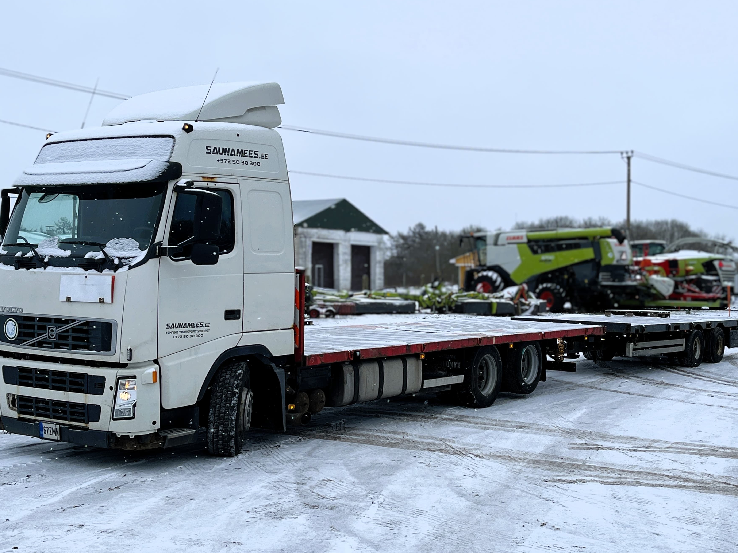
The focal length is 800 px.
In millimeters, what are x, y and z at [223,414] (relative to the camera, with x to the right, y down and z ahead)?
(-1367, 1296, 7561)

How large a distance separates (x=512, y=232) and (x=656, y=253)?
1033 cm

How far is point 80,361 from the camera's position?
23.1 feet

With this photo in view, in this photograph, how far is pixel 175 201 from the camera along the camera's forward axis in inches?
277

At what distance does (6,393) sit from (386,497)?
365 centimetres

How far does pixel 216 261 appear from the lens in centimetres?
717

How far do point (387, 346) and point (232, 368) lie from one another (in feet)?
7.26

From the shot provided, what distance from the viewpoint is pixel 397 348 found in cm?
931

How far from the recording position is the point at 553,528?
5.79 m

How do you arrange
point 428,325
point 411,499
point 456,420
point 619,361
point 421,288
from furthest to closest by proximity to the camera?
point 421,288
point 619,361
point 428,325
point 456,420
point 411,499

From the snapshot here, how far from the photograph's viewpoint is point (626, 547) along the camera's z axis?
213 inches

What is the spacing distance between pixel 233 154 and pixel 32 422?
305cm

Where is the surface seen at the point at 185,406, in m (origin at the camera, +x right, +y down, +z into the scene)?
(-1.65, 1.17, 7.20)

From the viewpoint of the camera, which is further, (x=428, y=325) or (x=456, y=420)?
(x=428, y=325)

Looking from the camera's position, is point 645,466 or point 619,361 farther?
point 619,361

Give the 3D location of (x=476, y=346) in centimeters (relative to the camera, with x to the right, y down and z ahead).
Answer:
(141, 92, 1054)

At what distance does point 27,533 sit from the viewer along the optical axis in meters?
5.56

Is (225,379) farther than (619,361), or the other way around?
(619,361)

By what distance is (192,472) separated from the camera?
723 centimetres

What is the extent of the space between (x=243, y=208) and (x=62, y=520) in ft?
10.4

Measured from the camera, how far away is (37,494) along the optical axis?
21.2ft

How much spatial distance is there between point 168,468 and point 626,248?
1004 inches

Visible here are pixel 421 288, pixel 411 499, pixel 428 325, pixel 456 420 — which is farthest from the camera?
pixel 421 288
